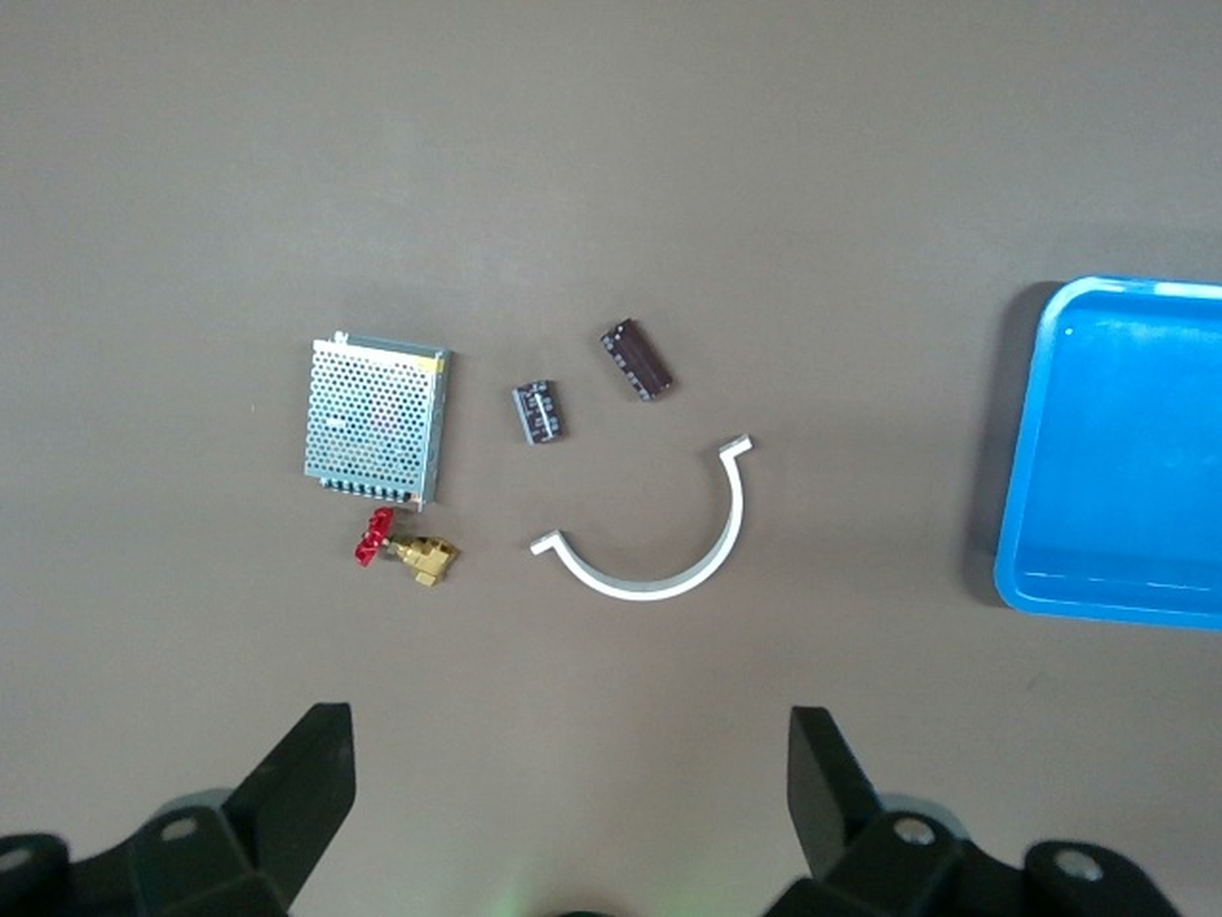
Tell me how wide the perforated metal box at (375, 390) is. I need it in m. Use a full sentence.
The width across the perforated metal box at (375, 390) works out to 0.105 m.
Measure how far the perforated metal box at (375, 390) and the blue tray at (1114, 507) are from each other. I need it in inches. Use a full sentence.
The vector from the perforated metal box at (375, 390) to the blue tray at (1114, 507) has a length of 23.7 in.
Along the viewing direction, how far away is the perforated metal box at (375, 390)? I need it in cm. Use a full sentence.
From where the picture was taken, the perforated metal box at (375, 390) is about 58.0 cm away.
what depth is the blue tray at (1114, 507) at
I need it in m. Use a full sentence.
The blue tray at (1114, 507) has a depth from the camera of 0.598 m.
